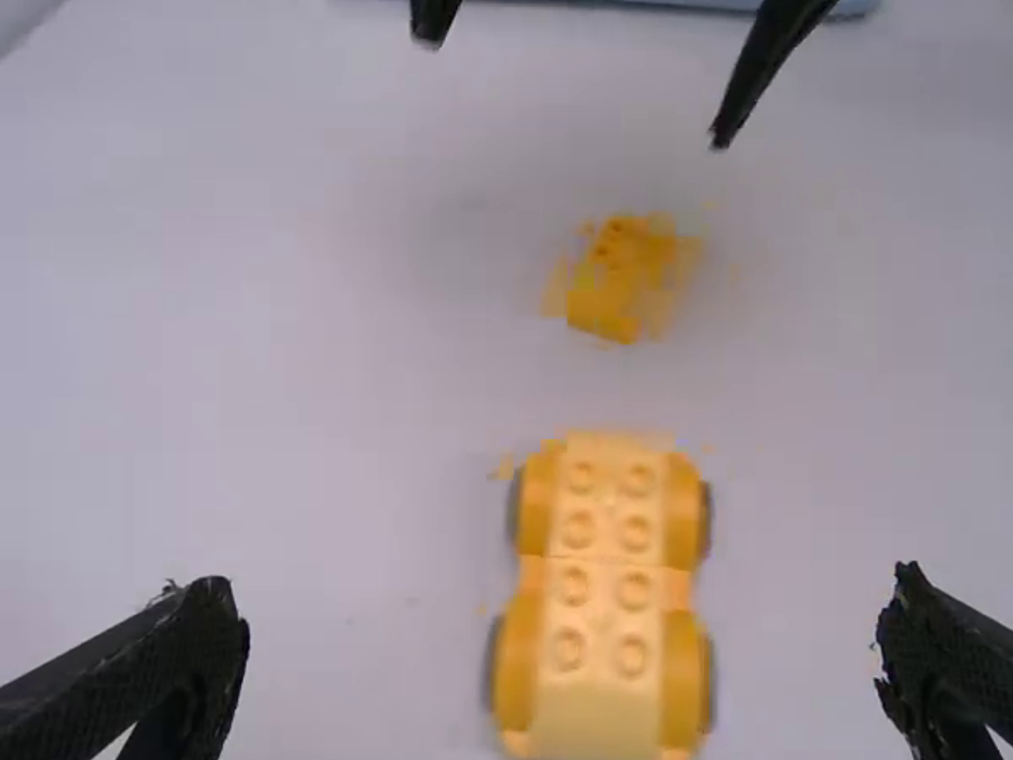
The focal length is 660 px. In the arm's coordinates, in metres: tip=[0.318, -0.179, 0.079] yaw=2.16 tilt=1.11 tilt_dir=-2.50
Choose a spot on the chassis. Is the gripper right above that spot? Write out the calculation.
Chassis: at (606, 617)
Where the gripper would land: (592, 722)
Gap right in the image: about 0.005 m
Gap up in the image: about 0.023 m
Image right, in the arm's axes = (cos(yaw), sin(yaw)) = (cos(2.16), sin(2.16)) = (-0.556, 0.831)
Image up, in the arm's axes = (-sin(yaw), cos(yaw)) = (-0.831, -0.556)
Move = gap right * image right + gap up * image up = 0.005 * (-0.556, 0.831) + 0.023 * (-0.831, -0.556) = (-0.022, -0.009) m
Goal = tip + move = (0.318, -0.179) + (-0.022, -0.009) = (0.296, -0.188) m
Distance to move = sqrt((-0.022)^2 + (-0.009)^2) = 0.024 m
Lined up (within 0.02 m)? 0.024 >= 0.02, so no
